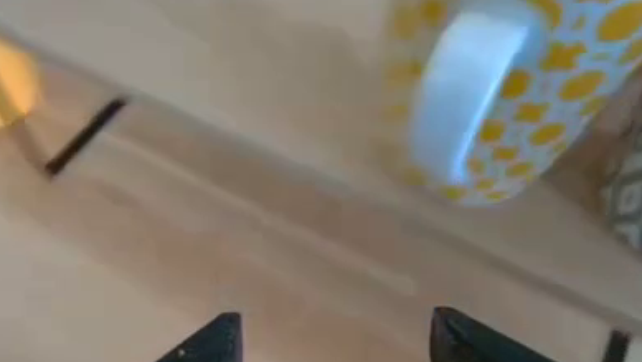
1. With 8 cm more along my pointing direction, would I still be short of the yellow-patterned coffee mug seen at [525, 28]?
No
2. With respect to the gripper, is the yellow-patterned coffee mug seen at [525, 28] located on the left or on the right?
Right.
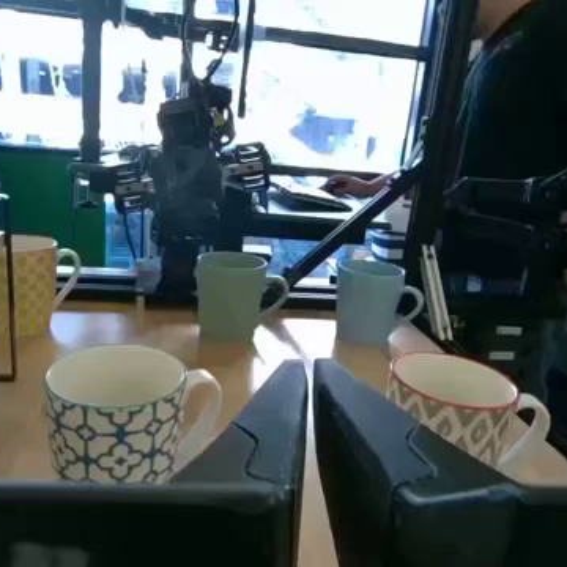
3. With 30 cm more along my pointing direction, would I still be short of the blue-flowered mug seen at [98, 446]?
No
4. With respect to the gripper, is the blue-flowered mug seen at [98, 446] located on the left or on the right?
Left.
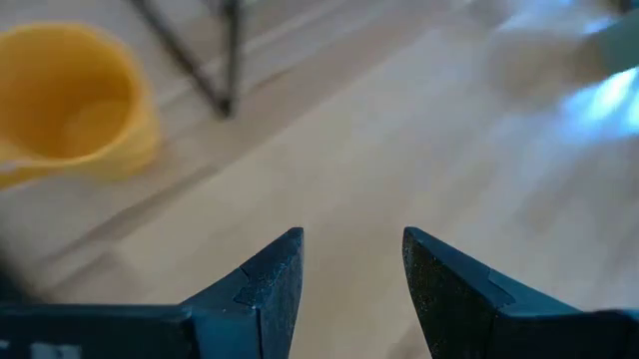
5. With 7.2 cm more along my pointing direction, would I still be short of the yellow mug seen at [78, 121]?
Yes
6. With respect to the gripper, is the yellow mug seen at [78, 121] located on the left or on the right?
Left.
